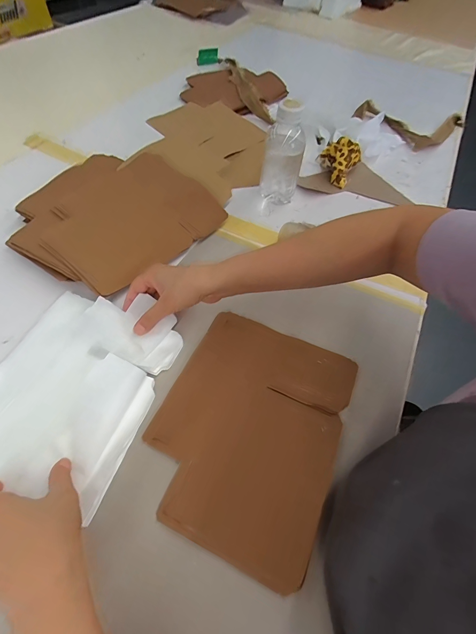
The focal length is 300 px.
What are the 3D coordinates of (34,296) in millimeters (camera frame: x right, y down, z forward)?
(-284, -28, 424)

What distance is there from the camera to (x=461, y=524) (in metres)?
0.185

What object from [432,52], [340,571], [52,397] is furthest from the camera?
[432,52]

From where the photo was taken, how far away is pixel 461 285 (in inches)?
10.79

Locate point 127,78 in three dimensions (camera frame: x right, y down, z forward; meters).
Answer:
(-0.330, -0.711, 0.907)

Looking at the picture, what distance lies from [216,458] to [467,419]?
230mm

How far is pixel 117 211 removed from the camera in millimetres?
481

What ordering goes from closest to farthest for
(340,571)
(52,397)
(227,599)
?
(340,571), (227,599), (52,397)

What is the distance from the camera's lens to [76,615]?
19.4 centimetres

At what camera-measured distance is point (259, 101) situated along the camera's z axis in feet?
2.508

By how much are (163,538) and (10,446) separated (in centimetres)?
18.5

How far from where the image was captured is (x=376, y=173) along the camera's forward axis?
2.213 ft

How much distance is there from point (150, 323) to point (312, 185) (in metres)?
0.440

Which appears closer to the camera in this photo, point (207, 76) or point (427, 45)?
point (207, 76)

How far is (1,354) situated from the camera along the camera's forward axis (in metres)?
0.381

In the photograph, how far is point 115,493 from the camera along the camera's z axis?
0.300 meters

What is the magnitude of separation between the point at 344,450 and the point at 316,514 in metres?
0.070

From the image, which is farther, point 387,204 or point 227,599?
point 387,204

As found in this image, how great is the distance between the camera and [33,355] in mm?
372

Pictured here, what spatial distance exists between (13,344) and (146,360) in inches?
7.03

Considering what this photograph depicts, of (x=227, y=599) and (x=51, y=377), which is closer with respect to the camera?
(x=227, y=599)

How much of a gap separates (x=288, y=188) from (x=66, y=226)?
37.6cm

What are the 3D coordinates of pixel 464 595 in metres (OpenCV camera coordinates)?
(0.125, 0.154, 0.168)
